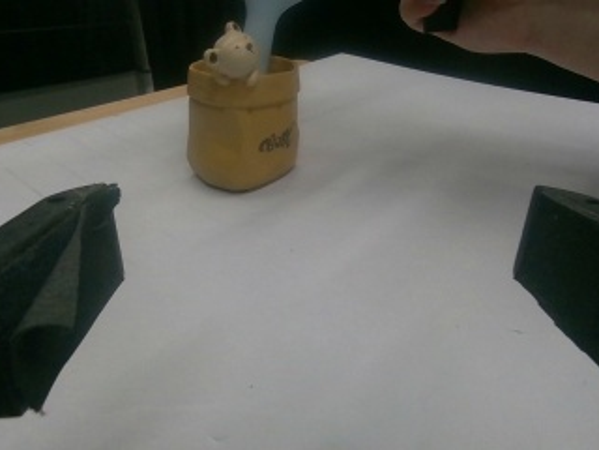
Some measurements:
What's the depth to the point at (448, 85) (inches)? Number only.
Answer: 21.0
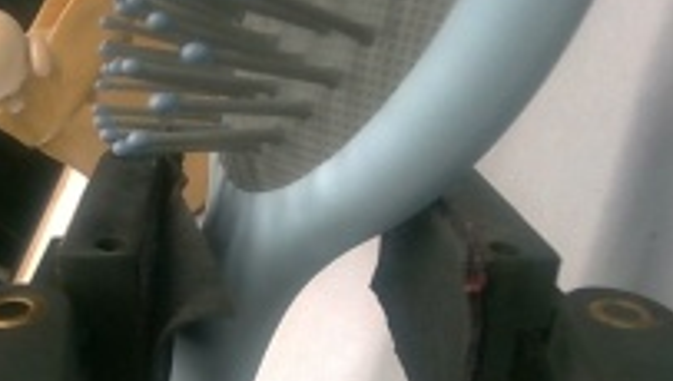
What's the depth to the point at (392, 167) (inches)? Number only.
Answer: 3.3
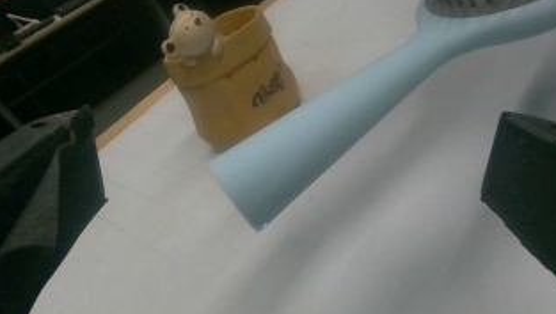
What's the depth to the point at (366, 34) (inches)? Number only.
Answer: 13.5
